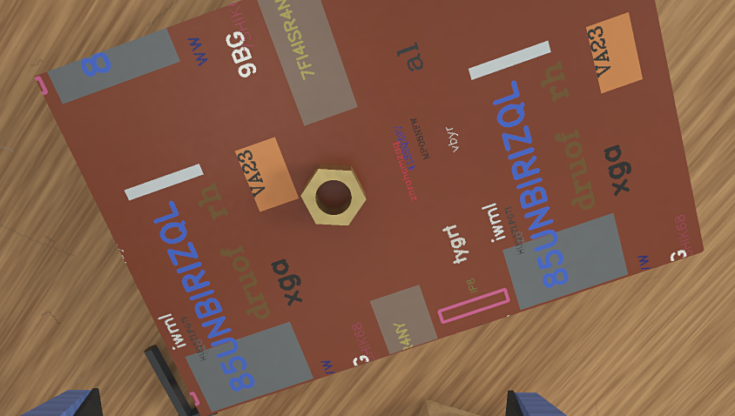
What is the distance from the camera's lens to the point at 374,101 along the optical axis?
199mm

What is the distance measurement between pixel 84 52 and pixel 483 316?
181 mm

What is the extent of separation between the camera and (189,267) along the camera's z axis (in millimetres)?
212

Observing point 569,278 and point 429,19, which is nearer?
point 429,19

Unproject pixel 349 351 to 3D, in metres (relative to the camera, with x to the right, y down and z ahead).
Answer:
(-0.007, 0.055, 0.223)

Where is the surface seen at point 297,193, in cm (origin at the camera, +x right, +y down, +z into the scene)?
(-2.5, -0.5, 20.6)

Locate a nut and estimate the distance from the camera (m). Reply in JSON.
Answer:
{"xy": [333, 212], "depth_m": 0.201}

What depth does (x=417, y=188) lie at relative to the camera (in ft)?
0.681

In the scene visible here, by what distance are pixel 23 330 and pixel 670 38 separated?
289 mm

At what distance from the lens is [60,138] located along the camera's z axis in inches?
8.87

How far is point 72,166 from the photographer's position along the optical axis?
0.228 meters

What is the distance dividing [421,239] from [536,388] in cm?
10.4

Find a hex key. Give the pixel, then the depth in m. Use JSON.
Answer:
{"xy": [170, 383], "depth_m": 0.249}

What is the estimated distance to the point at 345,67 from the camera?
0.642ft

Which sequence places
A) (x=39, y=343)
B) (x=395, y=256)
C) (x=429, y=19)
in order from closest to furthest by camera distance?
(x=429, y=19), (x=395, y=256), (x=39, y=343)

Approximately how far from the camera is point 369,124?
7.91 inches

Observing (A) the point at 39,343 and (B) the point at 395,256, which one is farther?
(A) the point at 39,343

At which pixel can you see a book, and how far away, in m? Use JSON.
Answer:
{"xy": [438, 143], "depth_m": 0.204}

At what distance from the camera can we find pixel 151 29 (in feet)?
0.709

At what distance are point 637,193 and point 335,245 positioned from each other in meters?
0.112
